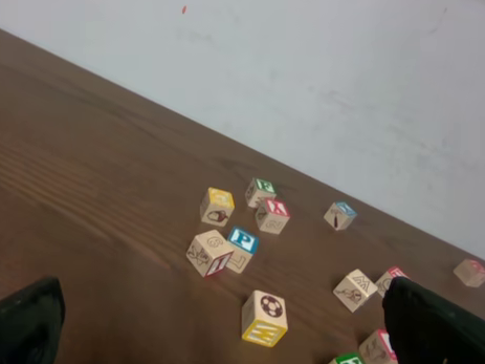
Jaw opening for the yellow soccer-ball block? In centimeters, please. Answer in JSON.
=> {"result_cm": 3.8}
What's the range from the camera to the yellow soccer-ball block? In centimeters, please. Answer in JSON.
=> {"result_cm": 28.1}
